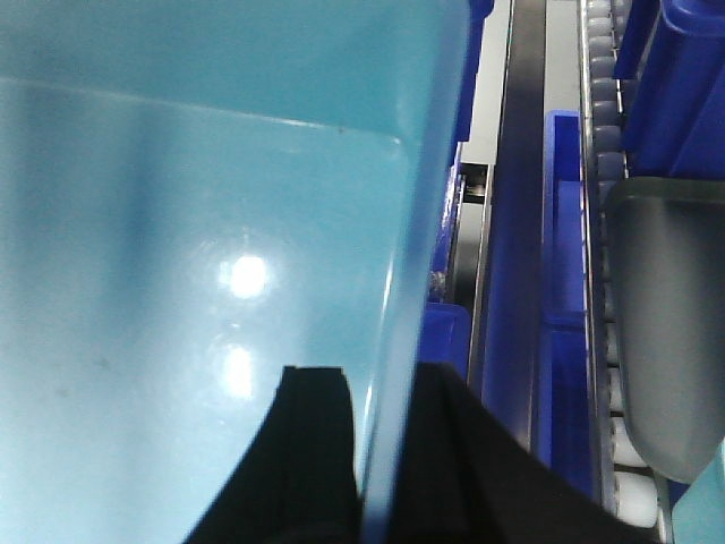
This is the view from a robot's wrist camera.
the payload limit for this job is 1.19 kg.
(1) Of the two, point column 482, row 411 and point column 296, row 68, which is closest to the camera?
Solution: Point column 482, row 411
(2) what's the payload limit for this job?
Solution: the payload limit is 1.19 kg.
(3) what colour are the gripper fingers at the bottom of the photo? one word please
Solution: black
(4) Which of point column 699, row 366 and point column 118, row 477 is the camera farther from?
Solution: Point column 699, row 366
(5) Depth reading at the spot at pixel column 667, row 317 (centimetres)?
Solution: About 39.6 centimeters
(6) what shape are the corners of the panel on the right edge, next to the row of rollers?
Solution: the corners that show are rounded.
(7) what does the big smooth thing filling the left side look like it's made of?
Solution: it looks like smooth, shiny plastic.
